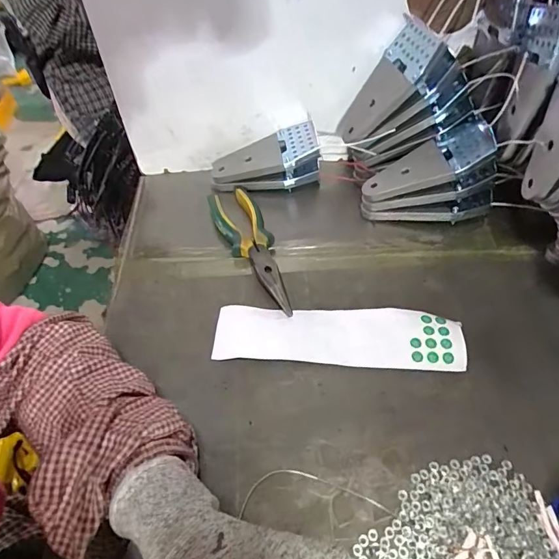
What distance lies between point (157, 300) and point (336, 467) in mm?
234

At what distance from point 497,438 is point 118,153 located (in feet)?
1.846

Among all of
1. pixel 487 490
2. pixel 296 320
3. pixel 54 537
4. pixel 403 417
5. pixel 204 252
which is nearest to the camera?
pixel 54 537

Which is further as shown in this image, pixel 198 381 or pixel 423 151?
pixel 423 151

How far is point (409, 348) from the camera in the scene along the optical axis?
370 mm

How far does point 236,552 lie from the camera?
196 mm

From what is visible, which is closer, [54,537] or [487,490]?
[54,537]

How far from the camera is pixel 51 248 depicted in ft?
5.187

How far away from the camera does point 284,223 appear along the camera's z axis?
0.495 metres

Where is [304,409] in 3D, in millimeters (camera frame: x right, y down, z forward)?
(21, 107, 346)

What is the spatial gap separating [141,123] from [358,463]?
0.459 metres

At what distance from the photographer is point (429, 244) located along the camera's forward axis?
1.534 ft

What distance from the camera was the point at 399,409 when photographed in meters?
0.342

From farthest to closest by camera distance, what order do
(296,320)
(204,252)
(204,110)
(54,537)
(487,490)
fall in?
(204,110) > (204,252) > (296,320) > (487,490) > (54,537)

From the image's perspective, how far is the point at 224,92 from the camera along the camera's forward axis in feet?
1.674

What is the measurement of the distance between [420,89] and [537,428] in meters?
0.336

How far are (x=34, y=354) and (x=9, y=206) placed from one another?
1.273 metres

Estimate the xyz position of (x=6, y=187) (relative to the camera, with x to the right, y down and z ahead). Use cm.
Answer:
(-85.9, -29.1, 131.7)

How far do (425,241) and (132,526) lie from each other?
389 millimetres

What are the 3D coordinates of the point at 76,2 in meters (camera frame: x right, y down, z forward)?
(-0.406, -0.554, 0.841)

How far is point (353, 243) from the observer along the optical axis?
0.473 meters

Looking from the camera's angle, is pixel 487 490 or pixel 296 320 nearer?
pixel 487 490

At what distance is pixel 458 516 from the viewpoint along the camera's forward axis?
11.24 inches
